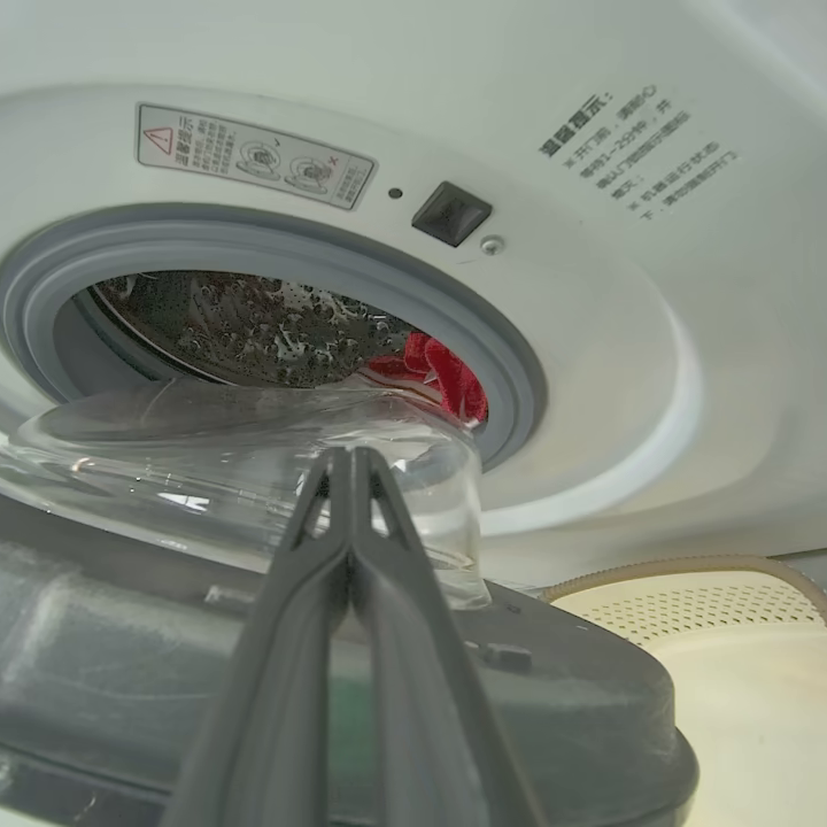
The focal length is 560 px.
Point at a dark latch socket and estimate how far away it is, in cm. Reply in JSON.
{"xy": [450, 211], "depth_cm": 18.9}
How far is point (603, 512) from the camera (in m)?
0.35
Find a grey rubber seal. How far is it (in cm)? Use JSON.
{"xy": [54, 277], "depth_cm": 26.1}
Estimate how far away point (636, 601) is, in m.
0.41
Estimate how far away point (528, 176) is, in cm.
16.1
